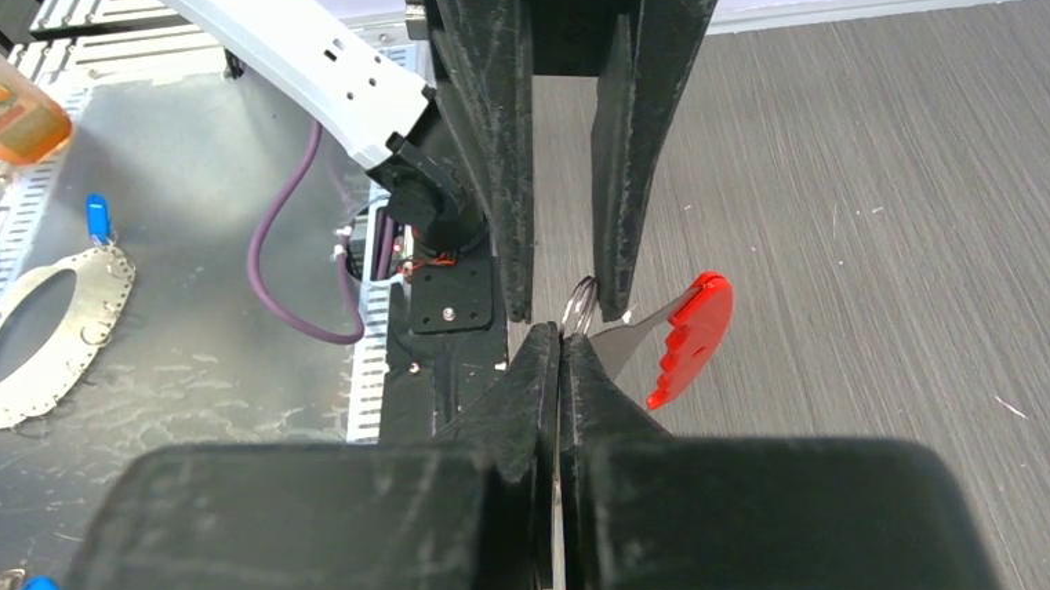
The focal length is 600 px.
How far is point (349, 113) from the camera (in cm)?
39.0
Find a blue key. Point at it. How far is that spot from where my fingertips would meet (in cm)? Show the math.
Where the fingertips would meet: at (560, 346), depth ≈ 14.9 cm
Blue key: at (102, 237), depth ≈ 55.5 cm
Ahead = object depth − fingertip depth = 55.5 − 14.9 = 40.6 cm
Right of the fingertips ≈ -43.9 cm
Down from the fingertips ≈ -5.2 cm
Total distance = √(ahead² + right² + down²) = √(40.6² + (-43.9)² + (-5.2)²) = 60.0 cm
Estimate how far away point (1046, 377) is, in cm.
44.6
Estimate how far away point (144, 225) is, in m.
0.572
